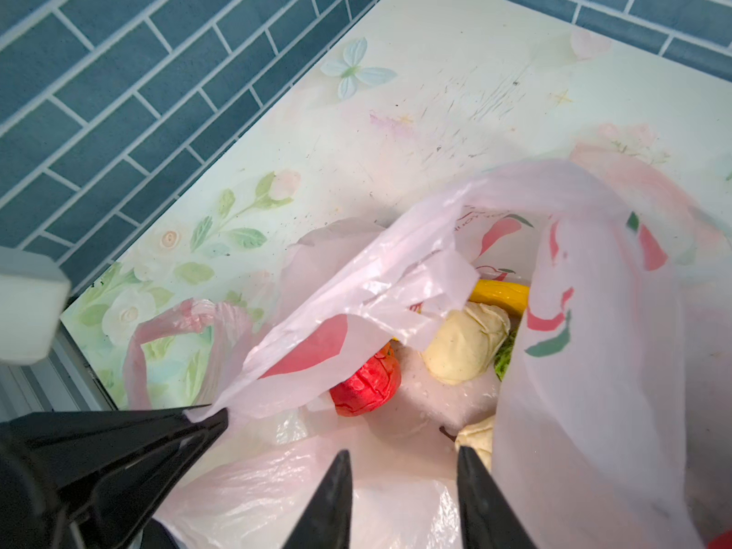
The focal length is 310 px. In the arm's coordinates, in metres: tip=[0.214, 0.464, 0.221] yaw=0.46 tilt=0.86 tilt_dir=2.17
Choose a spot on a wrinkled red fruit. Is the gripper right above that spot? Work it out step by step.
Wrinkled red fruit: at (367, 390)
Where the gripper would land: (431, 433)
Error right in the image ≈ -0.048 m
Error up in the image ≈ 0.032 m
Image right, in the arm's axes = (cos(yaw), sin(yaw)) = (cos(0.46), sin(0.46)) = (0.896, 0.444)
Image up, in the arm's axes = (-sin(yaw), cos(yaw)) = (-0.444, 0.896)
Move = error right × image right + error up × image up = -0.048 × (0.896, 0.444) + 0.032 × (-0.444, 0.896) = (-0.057, 0.007) m
New position = tip + move = (0.214, 0.464) + (-0.057, 0.007) = (0.157, 0.471) m
Distance to move = √((-0.057)² + 0.007²) = 0.057 m
Lined up (within 0.02 m)? 0.057 ≥ 0.02, so no
